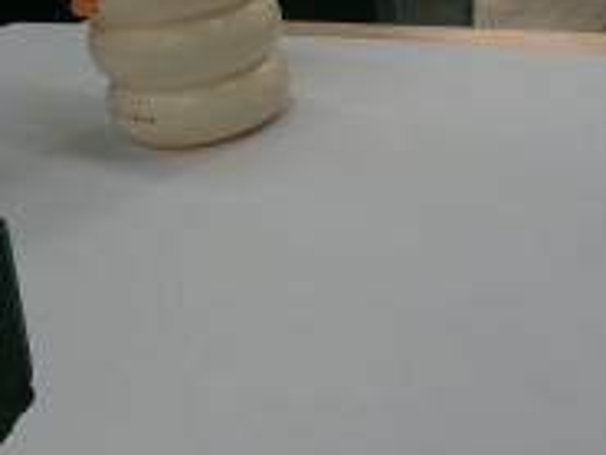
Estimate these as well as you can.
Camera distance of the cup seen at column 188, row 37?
0.349m
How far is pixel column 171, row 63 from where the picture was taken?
0.353m
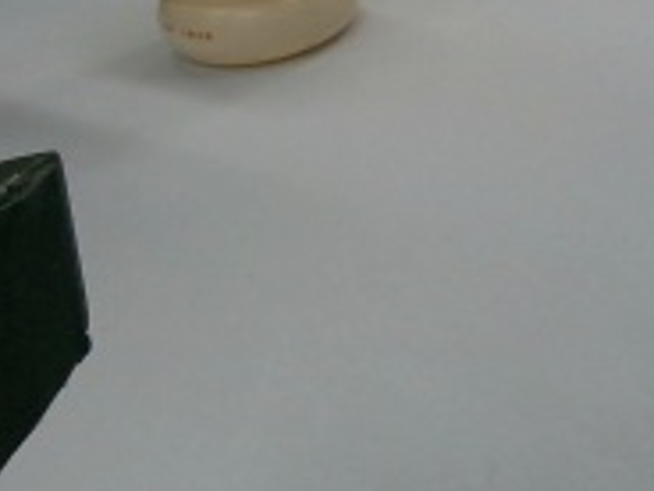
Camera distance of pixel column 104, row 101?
0.376m
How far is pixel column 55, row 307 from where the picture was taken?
0.087m
